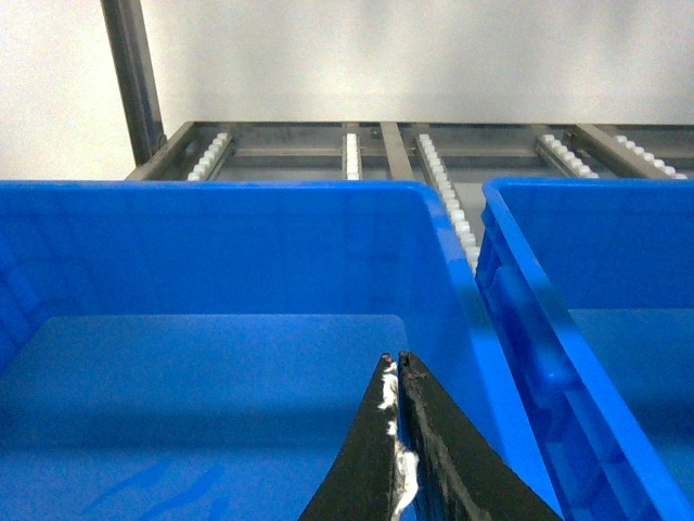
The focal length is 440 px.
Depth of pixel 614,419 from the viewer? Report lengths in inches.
8.1 in.
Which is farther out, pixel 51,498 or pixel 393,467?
Pixel 51,498.
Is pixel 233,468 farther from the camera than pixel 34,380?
No.
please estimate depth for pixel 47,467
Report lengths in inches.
13.7 in.
